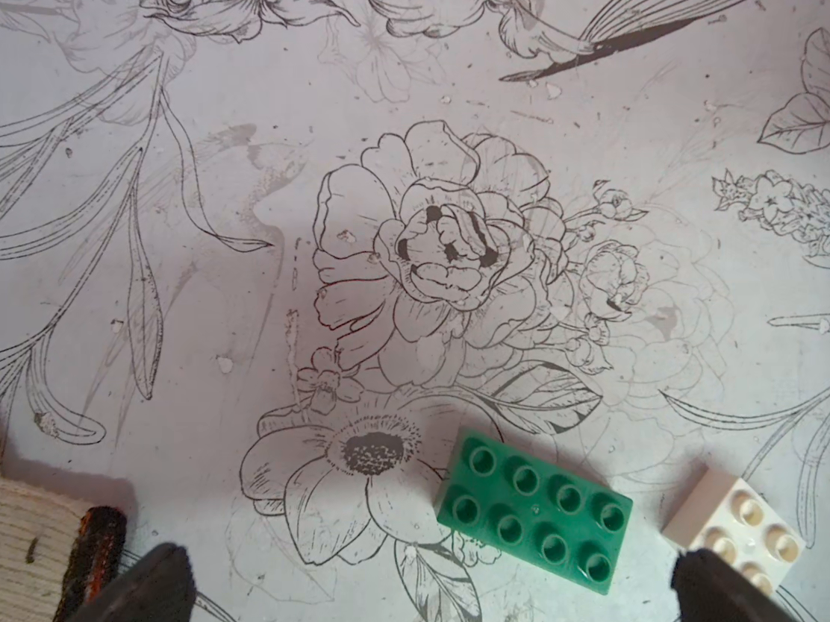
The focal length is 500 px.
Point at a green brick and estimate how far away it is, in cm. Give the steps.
Location: (517, 503)
Endpoints: (449, 475), (620, 547)
Size in pixels = √((620 - 449)² + (547 - 475)²) = 186 px
Physical size ≈ 6.4 cm
Depth = focal length · physical size / size in pixels = 500 · 6.4 / 186 = 17.2 cm
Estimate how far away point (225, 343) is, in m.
0.198
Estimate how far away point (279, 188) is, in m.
0.210
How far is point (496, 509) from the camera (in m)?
0.176
